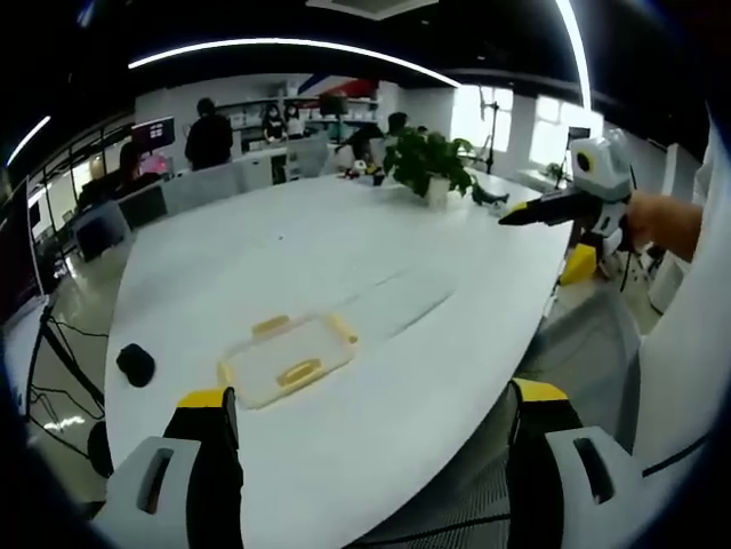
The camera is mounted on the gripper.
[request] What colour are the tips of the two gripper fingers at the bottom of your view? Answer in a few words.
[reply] Yellow
[request] Nearer to camera: the white table @ column 343, row 246, or the potted plant @ column 432, row 166?
[reply] white table
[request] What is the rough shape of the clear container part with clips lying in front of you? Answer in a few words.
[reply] Rectangular with rounded corners
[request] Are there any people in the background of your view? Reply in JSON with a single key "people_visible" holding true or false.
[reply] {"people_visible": true}
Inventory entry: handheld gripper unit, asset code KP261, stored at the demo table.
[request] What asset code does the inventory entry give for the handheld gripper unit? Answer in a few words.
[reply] KP261
